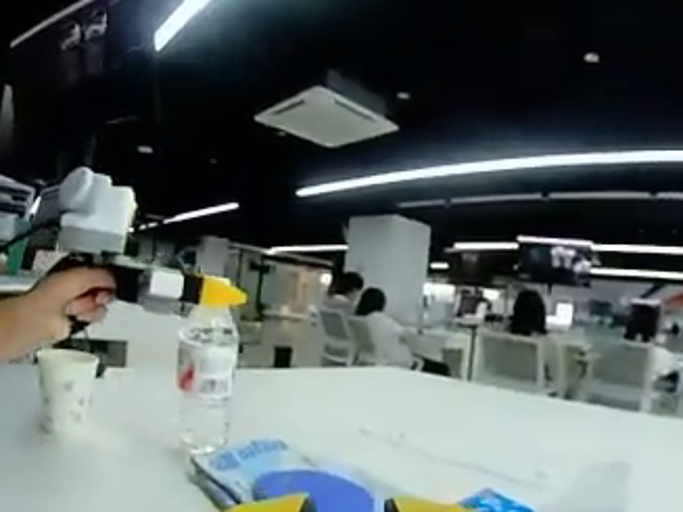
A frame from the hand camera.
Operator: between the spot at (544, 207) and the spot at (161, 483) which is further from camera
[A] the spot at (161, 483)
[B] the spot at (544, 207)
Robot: B
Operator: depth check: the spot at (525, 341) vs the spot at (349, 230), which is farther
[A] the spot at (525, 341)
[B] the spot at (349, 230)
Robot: B
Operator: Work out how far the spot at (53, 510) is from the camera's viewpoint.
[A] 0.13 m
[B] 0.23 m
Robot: B
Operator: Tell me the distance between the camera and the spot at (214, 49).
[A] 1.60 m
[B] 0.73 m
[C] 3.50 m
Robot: C
